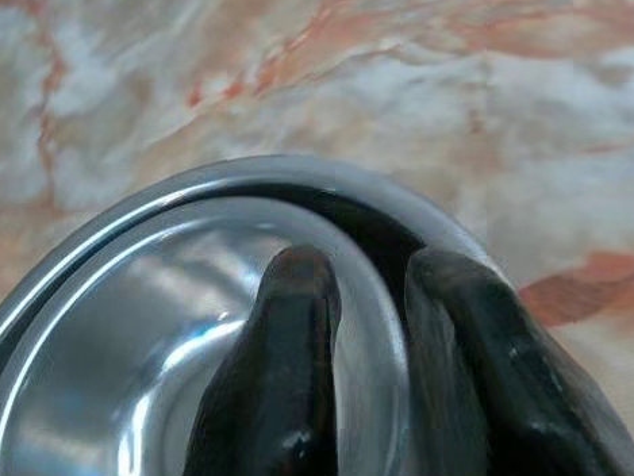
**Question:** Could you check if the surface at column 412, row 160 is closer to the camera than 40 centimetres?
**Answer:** Yes.

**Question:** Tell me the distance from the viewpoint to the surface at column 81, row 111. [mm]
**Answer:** 311

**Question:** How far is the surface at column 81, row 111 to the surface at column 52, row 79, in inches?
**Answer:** 2.4

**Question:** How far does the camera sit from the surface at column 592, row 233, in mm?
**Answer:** 160

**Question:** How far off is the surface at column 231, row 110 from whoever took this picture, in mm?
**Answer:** 259

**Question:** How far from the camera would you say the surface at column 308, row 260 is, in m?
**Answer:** 0.093

